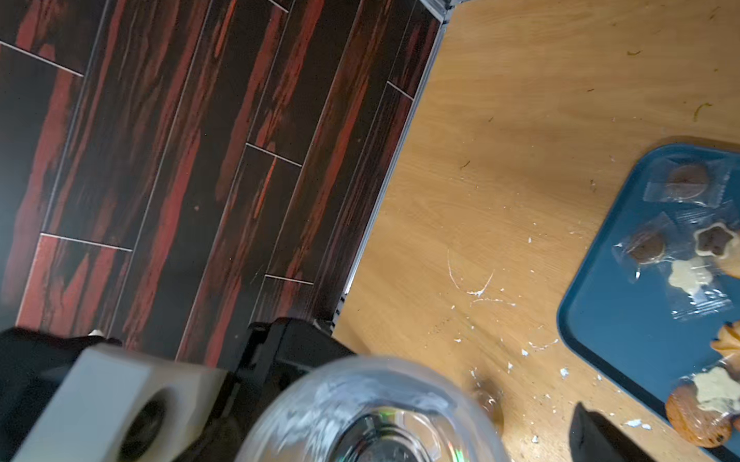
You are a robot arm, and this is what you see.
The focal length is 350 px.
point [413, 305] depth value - 57.7 centimetres.
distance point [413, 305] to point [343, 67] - 45.3 centimetres.
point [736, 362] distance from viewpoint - 24.6 centimetres.
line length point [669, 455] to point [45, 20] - 84.7 centimetres.
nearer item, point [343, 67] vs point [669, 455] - Point [669, 455].
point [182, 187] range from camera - 63.5 centimetres.
